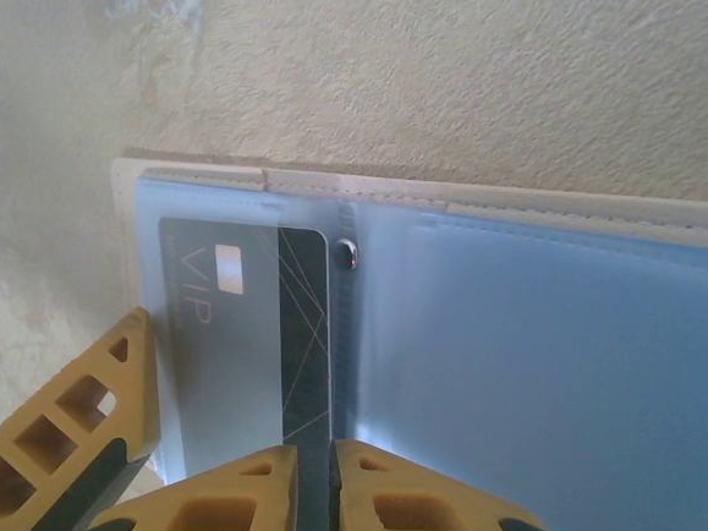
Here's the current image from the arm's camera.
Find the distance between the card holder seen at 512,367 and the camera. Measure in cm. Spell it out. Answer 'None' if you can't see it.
Eight centimetres.
